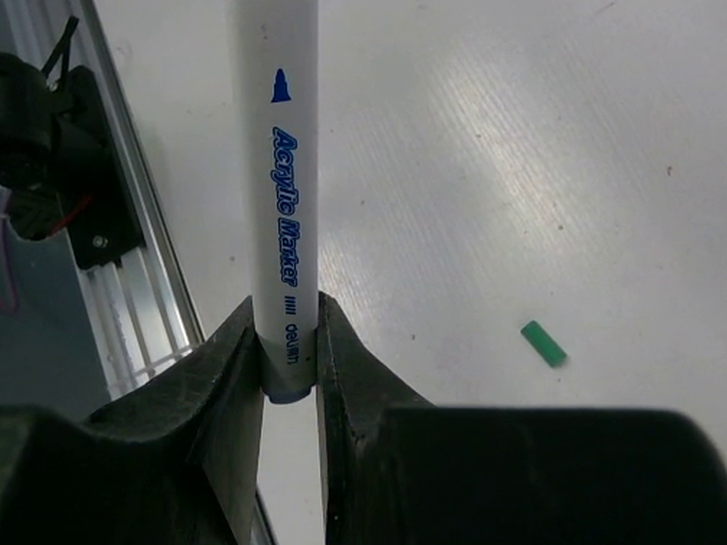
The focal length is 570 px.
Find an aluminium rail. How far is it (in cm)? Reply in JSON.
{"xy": [139, 313], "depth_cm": 49.3}
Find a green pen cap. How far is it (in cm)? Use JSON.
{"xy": [544, 343], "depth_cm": 37.5}
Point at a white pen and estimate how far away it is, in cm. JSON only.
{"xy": [279, 183], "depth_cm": 9.1}
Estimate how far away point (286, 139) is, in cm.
8.6
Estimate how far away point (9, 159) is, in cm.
42.1
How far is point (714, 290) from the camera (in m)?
0.349
